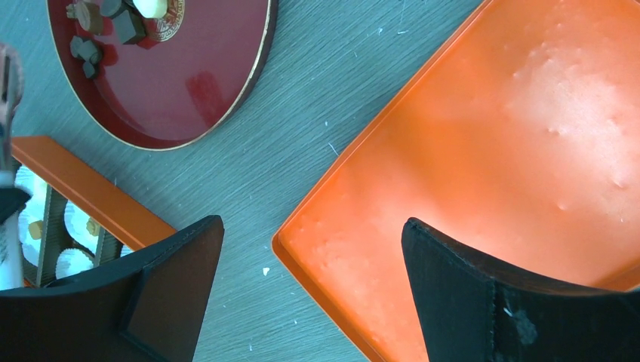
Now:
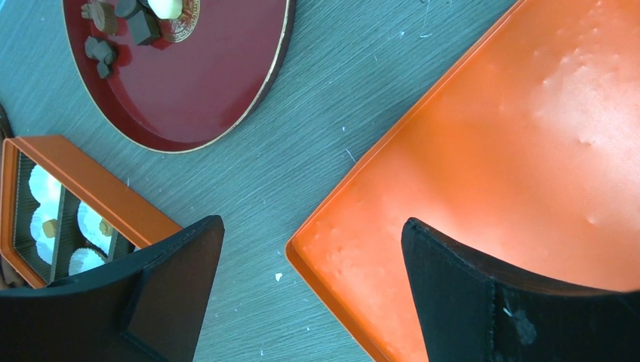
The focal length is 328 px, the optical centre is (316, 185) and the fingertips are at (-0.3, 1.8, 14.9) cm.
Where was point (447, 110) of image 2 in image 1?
[425, 103]
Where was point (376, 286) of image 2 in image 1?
[361, 277]
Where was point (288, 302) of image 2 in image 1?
[276, 296]
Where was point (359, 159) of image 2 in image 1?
[342, 152]
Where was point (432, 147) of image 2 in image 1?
[411, 139]
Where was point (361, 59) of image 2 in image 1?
[341, 56]
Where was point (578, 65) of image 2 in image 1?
[545, 59]
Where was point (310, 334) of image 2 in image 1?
[298, 327]
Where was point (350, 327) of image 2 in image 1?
[336, 319]
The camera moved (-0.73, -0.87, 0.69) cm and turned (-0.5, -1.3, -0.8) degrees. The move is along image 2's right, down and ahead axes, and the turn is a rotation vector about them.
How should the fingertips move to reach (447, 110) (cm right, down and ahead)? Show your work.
In image 1: (425, 103)
Lens distortion: small, but there's too little parallax to triangulate reliably
Depth by eye ≈ 24.8 cm
Right of the camera ≈ 10.1 cm
Down from the camera ≈ -5.7 cm
Offset = (right, down, depth) - fingertips = (10.1, -5.7, 24.8) - (-0.3, 1.8, 14.9) = (10.4, -7.5, 9.9) cm
Between the fingers? no
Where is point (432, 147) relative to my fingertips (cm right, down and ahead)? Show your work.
In image 1: (411, 139)
Lens distortion: small
Without the rotation = (411, 139) rotated by (0.5, 1.3, 0.8) degrees = (420, 137)
Shift in x = 420 - 432 = -12 px
Pixels from centre = 420 - 316 = 104 px
Depth = (focal length × move right - pixels from centre × move ahead) / shift = (328 × (-0.73) - 104 × 0.69) / (-12) = (-239.44 - 71.76) / (-12) = -311.2 / (-12) = 25.9 cm
Right of the camera = (x - centre x) × depth / focal length = (432 - 316) × 25.9 / 328 = 9.2 cm
Down from the camera = (y - centre y) × depth / focal length = (147 - 185) × 25.9 / 328 = -3.0 cm
Offset = (right, down, depth) - fingertips = (9.2, -3.0, 25.9) - (-0.3, 1.8, 14.9) = (9.5, -4.8, 11.0) cm
Between the fingers? no
